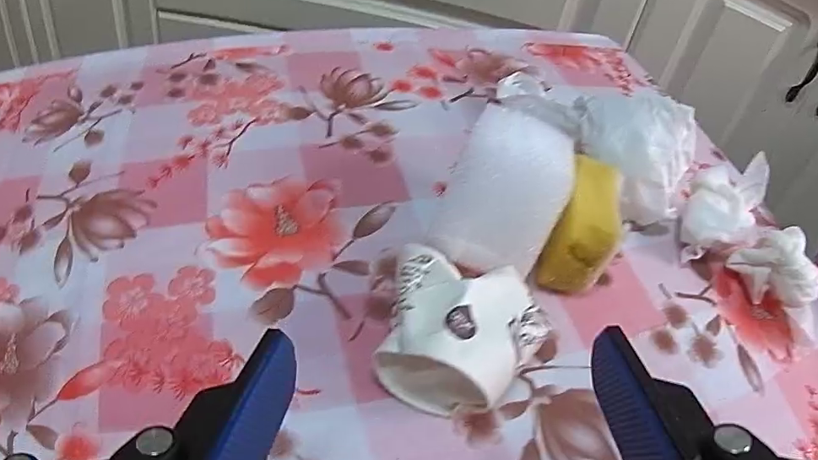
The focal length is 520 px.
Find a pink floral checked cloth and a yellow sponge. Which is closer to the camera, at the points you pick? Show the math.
Pink floral checked cloth: at (31, 258), depth ≈ 21.4 cm
Yellow sponge: at (584, 240), depth ≈ 23.8 cm
Depths: 21.4 < 23.8
Answer: pink floral checked cloth
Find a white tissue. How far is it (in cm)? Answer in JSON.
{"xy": [777, 266], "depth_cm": 27.4}
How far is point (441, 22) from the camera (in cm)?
68.8
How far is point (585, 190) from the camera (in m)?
0.25
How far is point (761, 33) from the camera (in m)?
0.59
